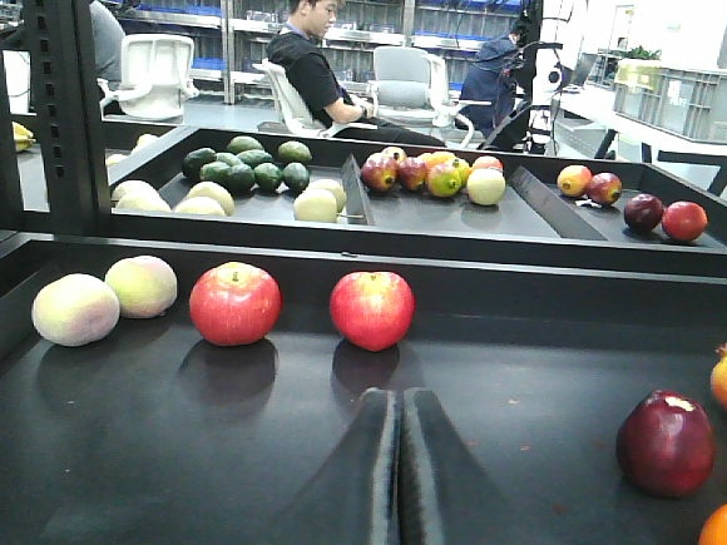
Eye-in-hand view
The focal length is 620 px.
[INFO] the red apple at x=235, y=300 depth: 677 mm
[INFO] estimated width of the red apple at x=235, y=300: 100 mm
